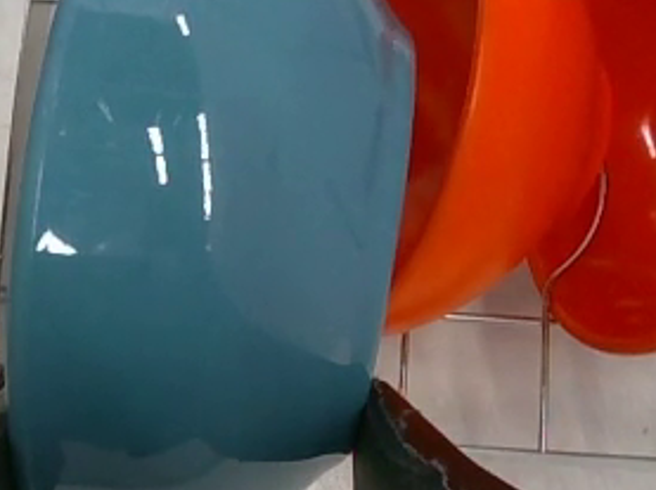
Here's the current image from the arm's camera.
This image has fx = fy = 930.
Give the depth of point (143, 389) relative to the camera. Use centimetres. 10.5 cm.
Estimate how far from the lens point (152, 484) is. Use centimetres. 11.3 cm.
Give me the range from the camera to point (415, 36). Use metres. 0.226 m.
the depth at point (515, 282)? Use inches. 12.0 in.
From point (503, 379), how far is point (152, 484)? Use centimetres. 19.8 cm.
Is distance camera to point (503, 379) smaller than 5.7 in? No.
